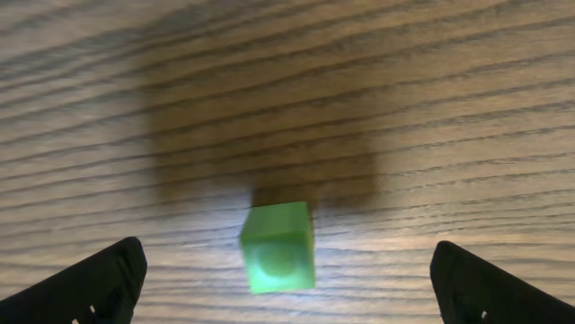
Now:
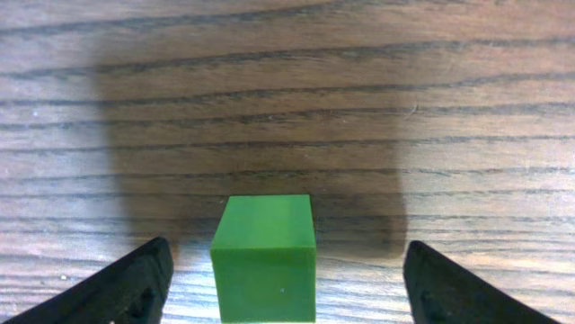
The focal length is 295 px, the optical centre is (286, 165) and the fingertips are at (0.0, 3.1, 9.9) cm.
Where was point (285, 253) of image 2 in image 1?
[288, 236]
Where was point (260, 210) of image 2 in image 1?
[270, 212]
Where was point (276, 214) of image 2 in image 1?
[281, 213]
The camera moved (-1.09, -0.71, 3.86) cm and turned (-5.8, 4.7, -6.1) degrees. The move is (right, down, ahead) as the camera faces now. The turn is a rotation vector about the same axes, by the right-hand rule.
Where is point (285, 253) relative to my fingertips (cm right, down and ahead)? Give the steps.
Same point in image 1: (288, 236)
Lens distortion: small
Corrected for the turn = (288, 236) rotated by (5.8, -4.7, 6.1) degrees = (258, 204)
Parallax in y = 204 - 253 = -49 px
Pixels from centre = 204 - 165 = 39 px
Depth = (focal length × move down - pixels from centre × move ahead) / parallax = (295 × (-0.71) - 39 × 3.86) / (-49) = (-209.45 - 150.54) / (-49) = -359.99 / (-49) = 7.3 cm
Right of the camera = (x - centre x) × depth / focal length = (285 - 286) × 7.3 / 295 = 0.0 cm
Down from the camera = (y - centre y) × depth / focal length = (253 - 165) × 7.3 / 295 = 2.2 cm
Offset = (right, down, depth) - fingertips = (0.0, 2.2, 7.3) - (0.0, 3.1, 9.9) = (0.0, -0.9, -2.6) cm
Between the fingers? no
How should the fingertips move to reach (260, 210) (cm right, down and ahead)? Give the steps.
Same point in image 1: (270, 212)
Lens distortion: small
Corrected for the turn = (270, 212) rotated by (5.8, -4.7, 6.1) degrees = (243, 179)
Parallax in y = 179 - 210 = -31 px
Pixels from centre = 179 - 165 = 14 px
Depth = (focal length × move down - pixels from centre × move ahead) / parallax = (295 × (-0.71) - 14 × 3.86) / (-31) = (-209.45 - 54.04) / (-31) = -263.49 / (-31) = 8.5 cm
Right of the camera = (x - centre x) × depth / focal length = (260 - 286) × 8.5 / 295 = -0.7 cm
Down from the camera = (y - centre y) × depth / focal length = (210 - 165) × 8.5 / 295 = 1.3 cm
Offset = (right, down, depth) - fingertips = (-0.7, 1.3, 8.5) - (0.0, 3.1, 9.9) = (-0.7, -1.8, -1.4) cm
Between the fingers? no
